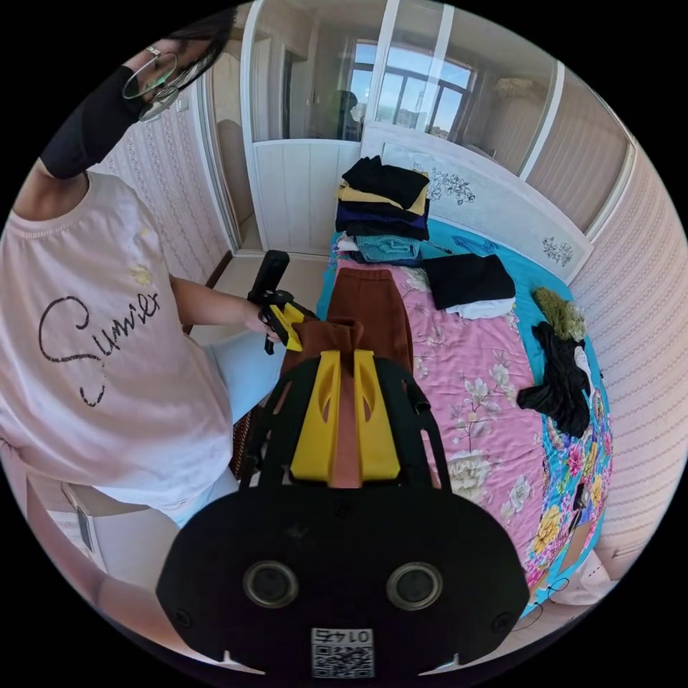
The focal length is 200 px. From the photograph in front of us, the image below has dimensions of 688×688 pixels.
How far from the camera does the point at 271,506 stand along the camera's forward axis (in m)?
0.044

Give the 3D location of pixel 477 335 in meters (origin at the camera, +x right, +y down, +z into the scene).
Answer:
(0.605, -0.066, 0.784)

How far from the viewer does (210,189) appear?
103.1cm

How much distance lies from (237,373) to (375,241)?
736 millimetres

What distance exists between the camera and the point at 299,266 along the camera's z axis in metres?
1.781

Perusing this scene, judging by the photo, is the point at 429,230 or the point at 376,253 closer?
the point at 376,253

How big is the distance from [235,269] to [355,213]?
58.08 inches

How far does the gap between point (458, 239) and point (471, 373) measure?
99.4cm

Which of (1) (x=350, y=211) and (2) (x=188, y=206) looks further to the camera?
(2) (x=188, y=206)

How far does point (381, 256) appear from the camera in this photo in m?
0.824

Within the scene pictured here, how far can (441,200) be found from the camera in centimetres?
102.1

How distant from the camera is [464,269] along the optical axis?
75.9cm

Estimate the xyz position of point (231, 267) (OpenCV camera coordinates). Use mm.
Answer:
(-1105, -806, 1697)

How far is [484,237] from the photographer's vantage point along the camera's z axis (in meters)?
1.182

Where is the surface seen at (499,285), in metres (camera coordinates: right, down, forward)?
(0.691, -0.284, 0.703)

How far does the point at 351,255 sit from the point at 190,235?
3.976 feet

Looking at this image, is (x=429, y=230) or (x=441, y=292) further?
(x=429, y=230)

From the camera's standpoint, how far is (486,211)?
0.996 m

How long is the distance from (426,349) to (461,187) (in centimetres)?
115.4

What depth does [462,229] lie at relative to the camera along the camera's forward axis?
1.167 meters

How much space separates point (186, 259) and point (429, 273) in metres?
1.585
